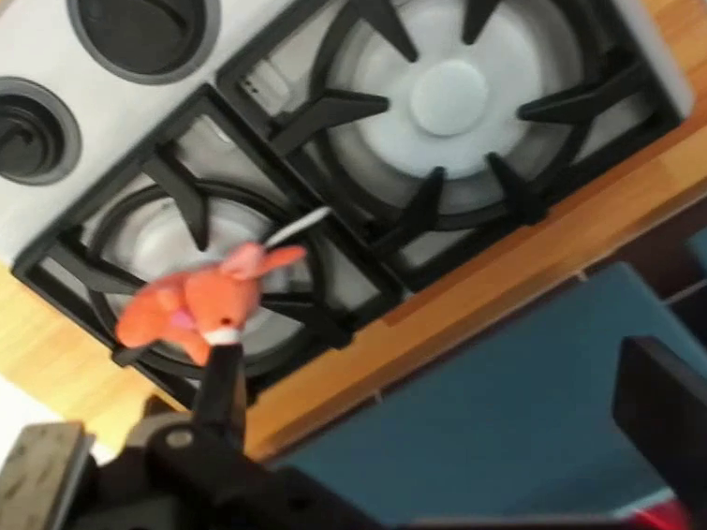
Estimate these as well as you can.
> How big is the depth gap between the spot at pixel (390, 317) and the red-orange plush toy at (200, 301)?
7.9 cm.
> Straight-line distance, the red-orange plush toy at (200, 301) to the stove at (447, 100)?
13.0 cm.
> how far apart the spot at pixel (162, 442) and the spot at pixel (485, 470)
19.9 cm.
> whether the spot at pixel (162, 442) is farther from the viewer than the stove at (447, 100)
No.
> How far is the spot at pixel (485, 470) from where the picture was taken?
28.0 cm.
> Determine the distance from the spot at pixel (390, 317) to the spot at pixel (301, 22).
16.3 cm.
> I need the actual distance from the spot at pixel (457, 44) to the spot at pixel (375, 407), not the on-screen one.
16.8 cm.
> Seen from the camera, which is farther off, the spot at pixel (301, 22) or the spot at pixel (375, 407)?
The spot at pixel (375, 407).
